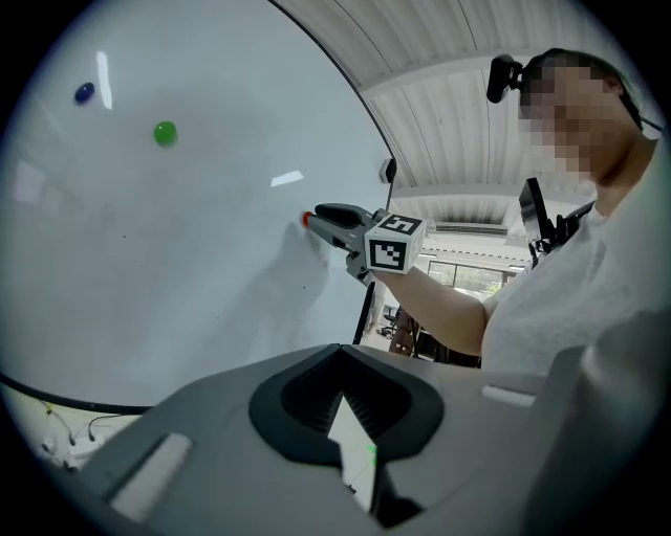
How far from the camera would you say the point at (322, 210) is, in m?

Approx. 0.301 m.

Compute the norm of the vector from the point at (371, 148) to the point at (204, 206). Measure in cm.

Approx. 54.2 cm.

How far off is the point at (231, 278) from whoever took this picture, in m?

Approx. 0.216 m.

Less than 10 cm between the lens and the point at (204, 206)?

No.

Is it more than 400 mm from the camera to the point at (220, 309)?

No.

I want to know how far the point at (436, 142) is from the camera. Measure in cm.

Approx. 147.3 cm.

